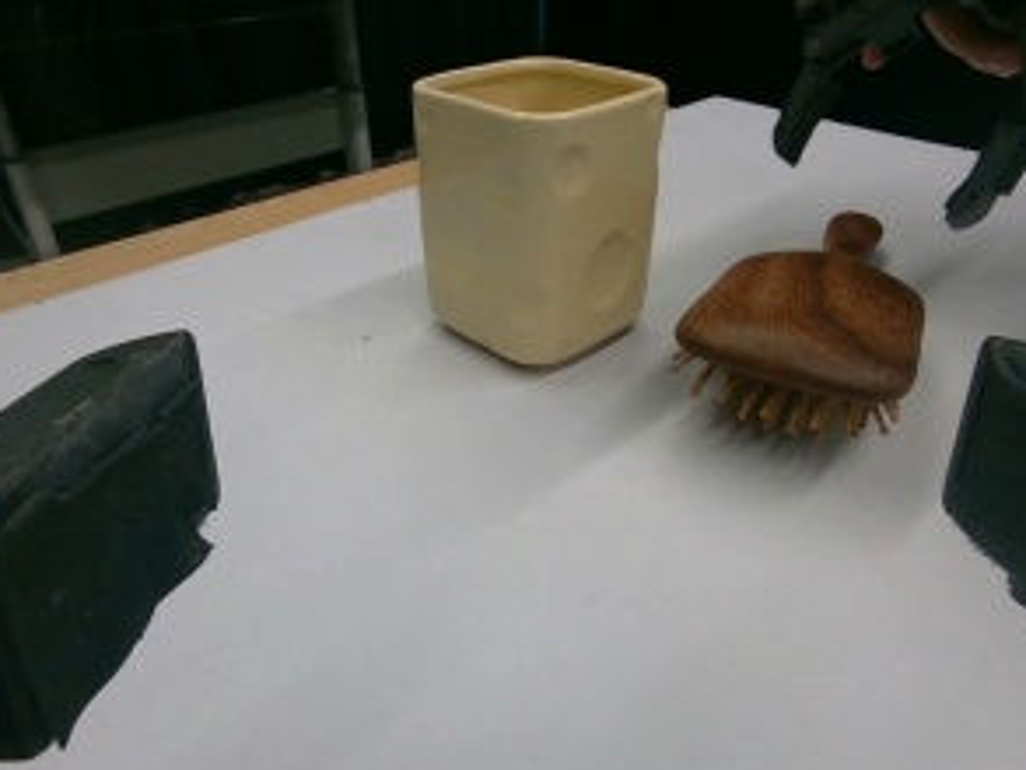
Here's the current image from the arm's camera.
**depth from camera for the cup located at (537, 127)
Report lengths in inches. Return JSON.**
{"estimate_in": 10.4}

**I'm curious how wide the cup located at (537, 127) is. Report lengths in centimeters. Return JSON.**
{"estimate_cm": 9.7}

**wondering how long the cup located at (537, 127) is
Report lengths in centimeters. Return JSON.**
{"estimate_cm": 14.1}

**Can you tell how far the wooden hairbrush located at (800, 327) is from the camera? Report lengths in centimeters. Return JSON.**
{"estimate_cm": 26.0}

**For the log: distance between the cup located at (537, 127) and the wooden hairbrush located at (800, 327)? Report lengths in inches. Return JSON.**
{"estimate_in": 4.5}

